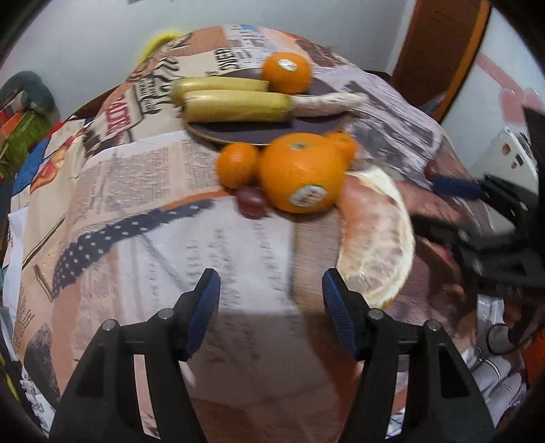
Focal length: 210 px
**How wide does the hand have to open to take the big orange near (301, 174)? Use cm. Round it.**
6 cm, roughly.

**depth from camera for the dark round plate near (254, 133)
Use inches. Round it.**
That's 8 in.

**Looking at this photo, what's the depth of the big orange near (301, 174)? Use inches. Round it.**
Depth: 5 in.

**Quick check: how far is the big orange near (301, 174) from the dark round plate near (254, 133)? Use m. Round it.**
About 0.10 m apart.

